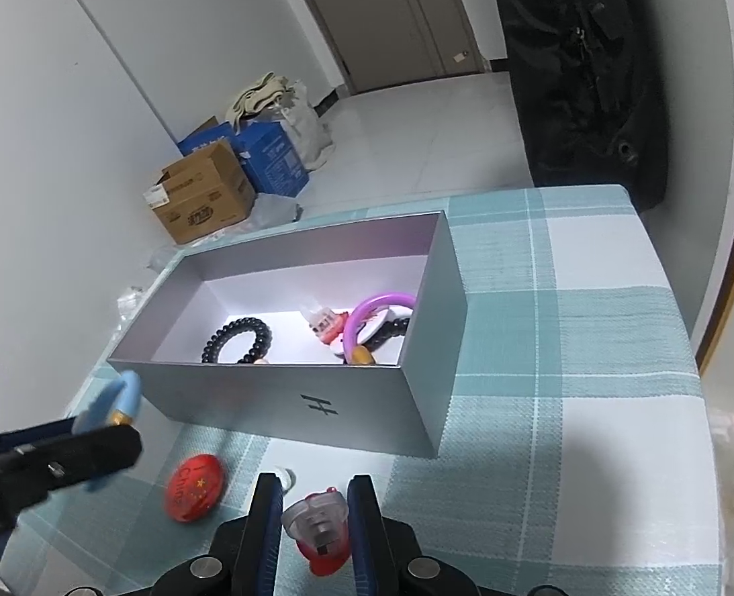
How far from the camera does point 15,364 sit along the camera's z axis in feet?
2.50

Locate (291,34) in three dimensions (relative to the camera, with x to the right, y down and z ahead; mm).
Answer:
(-364, -1531, 1992)

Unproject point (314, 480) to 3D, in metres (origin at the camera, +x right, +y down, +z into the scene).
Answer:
(-0.023, 0.084, 0.178)

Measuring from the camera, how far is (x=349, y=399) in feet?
0.50

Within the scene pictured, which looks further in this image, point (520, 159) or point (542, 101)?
point (520, 159)

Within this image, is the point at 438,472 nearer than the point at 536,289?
Yes

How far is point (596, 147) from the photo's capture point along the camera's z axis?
34.8 cm

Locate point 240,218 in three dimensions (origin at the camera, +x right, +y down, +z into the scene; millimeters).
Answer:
(-364, -244, 1170)

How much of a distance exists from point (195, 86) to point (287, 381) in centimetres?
162.0

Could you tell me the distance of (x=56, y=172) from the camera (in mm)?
882

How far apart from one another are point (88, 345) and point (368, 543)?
1186 mm

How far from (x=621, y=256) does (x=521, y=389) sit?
0.12m

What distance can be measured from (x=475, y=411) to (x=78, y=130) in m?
1.29

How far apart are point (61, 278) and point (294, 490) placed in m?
1.09

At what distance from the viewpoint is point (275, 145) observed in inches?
53.58

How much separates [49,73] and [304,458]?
131.9 cm

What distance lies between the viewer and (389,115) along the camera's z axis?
1.90 m

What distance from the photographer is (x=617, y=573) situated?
10.5cm

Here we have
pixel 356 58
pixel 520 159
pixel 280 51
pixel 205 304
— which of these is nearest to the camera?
pixel 205 304

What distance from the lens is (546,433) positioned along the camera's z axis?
15.9cm

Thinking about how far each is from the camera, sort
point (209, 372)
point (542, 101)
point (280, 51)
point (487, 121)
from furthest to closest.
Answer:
point (280, 51) > point (487, 121) > point (542, 101) > point (209, 372)

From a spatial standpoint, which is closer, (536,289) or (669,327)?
(669,327)

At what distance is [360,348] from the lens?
0.650ft
